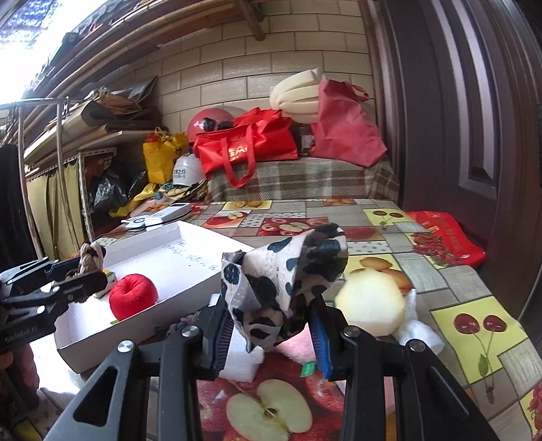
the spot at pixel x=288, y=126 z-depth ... 833 millimeters.
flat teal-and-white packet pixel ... No flat teal-and-white packet in this image.
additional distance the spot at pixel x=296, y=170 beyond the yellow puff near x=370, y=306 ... 636 millimeters.
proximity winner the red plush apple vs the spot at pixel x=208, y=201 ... The red plush apple.
